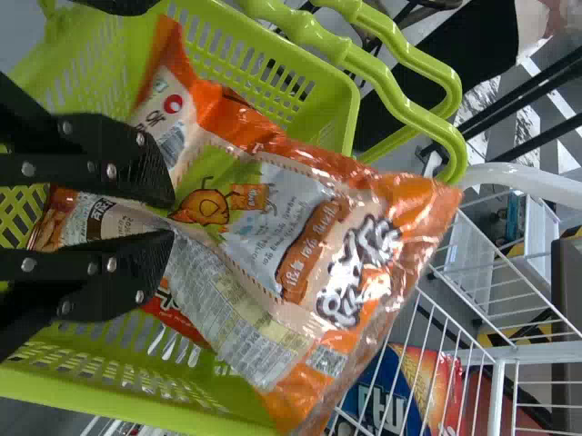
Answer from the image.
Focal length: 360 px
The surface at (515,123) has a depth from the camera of 352.8 cm.
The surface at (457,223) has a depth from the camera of 213.6 cm.
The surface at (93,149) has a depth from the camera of 11.9 cm.
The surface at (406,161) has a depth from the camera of 222.4 cm.
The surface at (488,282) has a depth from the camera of 208.1 cm.
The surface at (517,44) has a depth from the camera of 120.4 cm.
